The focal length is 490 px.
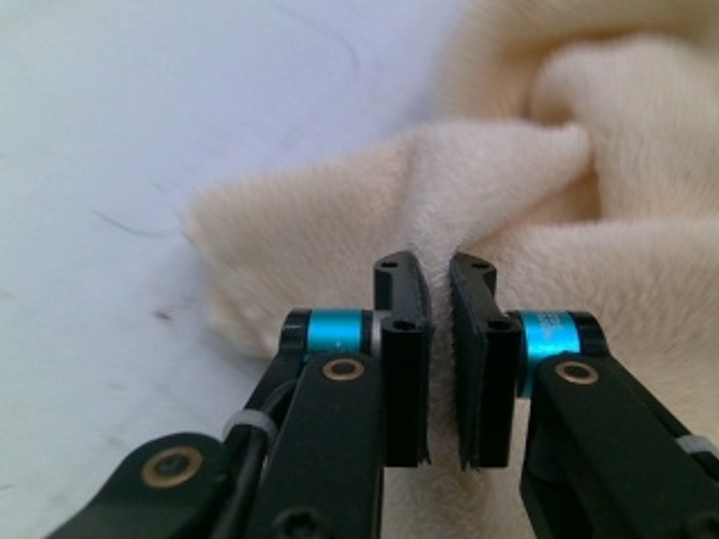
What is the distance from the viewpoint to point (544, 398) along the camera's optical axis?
0.222ft

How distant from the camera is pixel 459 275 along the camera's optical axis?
0.10 m

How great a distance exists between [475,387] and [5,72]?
10.38 inches

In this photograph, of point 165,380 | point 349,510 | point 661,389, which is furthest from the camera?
point 165,380

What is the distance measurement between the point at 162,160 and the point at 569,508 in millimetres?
197

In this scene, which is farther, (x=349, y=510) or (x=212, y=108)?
(x=212, y=108)

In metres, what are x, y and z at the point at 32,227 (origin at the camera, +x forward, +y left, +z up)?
(0.190, 0.124, 0.016)

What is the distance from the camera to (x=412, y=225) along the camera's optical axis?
0.13 meters

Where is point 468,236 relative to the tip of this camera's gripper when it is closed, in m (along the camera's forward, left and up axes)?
(0.015, -0.014, 0.016)

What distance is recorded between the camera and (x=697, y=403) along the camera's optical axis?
14.1cm

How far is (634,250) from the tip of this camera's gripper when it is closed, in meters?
0.06

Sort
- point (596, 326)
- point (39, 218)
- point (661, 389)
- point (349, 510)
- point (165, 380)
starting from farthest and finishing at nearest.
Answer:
point (39, 218)
point (165, 380)
point (661, 389)
point (596, 326)
point (349, 510)

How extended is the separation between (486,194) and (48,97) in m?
0.21

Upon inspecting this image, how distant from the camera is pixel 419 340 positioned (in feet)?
0.26

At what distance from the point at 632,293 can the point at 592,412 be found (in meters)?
0.08

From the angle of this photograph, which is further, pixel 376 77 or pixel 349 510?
pixel 376 77

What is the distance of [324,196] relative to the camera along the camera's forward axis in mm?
159

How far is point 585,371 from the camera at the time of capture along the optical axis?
7.1cm

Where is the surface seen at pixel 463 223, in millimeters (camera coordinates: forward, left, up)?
(127, -28, 12)

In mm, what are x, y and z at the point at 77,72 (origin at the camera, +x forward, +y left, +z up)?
(235, 132, 93)

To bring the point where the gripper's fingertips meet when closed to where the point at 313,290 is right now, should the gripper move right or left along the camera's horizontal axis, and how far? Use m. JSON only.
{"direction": "left", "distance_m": 0.030}

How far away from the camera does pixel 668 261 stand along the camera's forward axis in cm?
12.1

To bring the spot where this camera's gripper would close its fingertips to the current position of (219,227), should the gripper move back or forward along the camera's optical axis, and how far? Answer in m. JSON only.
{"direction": "forward", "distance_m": 0.051}

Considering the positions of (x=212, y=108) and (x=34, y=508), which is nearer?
(x=34, y=508)

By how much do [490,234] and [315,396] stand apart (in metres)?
0.09

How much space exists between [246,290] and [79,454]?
0.226ft

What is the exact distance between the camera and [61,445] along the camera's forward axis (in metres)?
0.15
